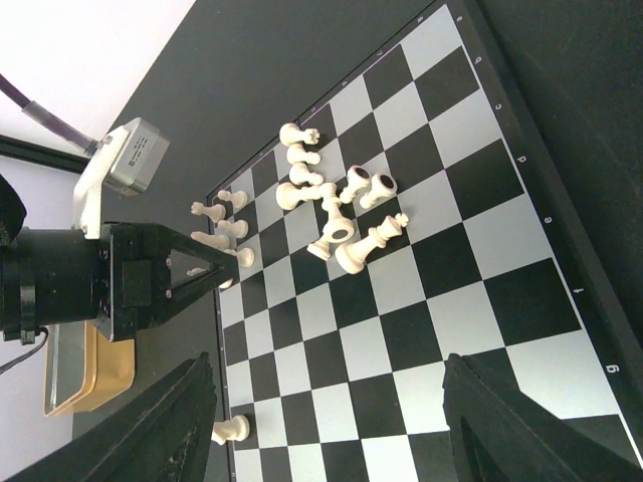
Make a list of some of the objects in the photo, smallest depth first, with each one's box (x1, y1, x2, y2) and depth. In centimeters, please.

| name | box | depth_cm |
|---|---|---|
| white chess piece | [360, 173, 397, 209] | 22.1 |
| white chess piece | [335, 214, 409, 274] | 22.5 |
| white chess piece | [340, 166, 371, 204] | 23.5 |
| white chess piece | [320, 184, 355, 243] | 23.8 |
| black and white chessboard | [213, 0, 640, 482] | 23.9 |
| white chess piece | [306, 235, 331, 261] | 24.9 |
| white chess piece | [289, 163, 325, 186] | 27.5 |
| white chess piece | [276, 183, 325, 210] | 27.5 |
| white chess piece | [286, 144, 322, 165] | 28.1 |
| white chess piece | [211, 415, 250, 445] | 28.6 |
| white chess piece | [279, 123, 319, 147] | 28.7 |
| white chess piece | [217, 220, 249, 238] | 32.8 |
| white chess piece | [217, 190, 248, 209] | 33.6 |
| white chess piece | [191, 202, 226, 224] | 35.6 |

